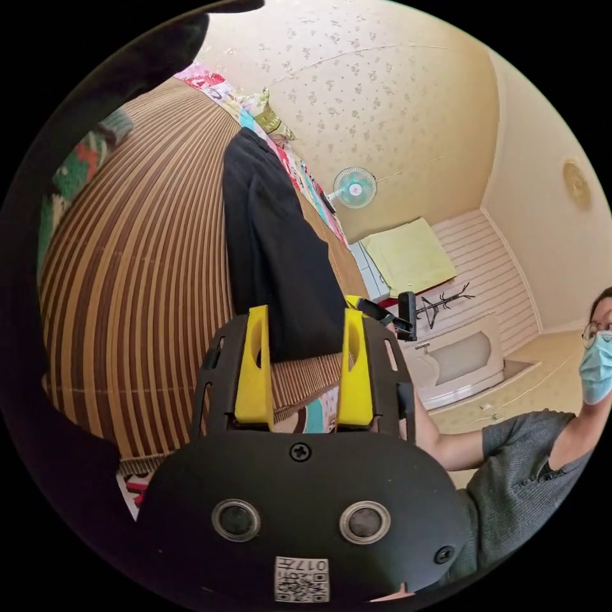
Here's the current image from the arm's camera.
The fan located at [354, 186]: how much farther than the spot at pixel [311, 358]? -> 113.9cm
The spot at pixel [332, 394]: how much farther than the spot at pixel [157, 328]? -> 22.7cm
The spot at pixel [321, 182]: how much farther than the spot at pixel [155, 386]? -> 157.7cm
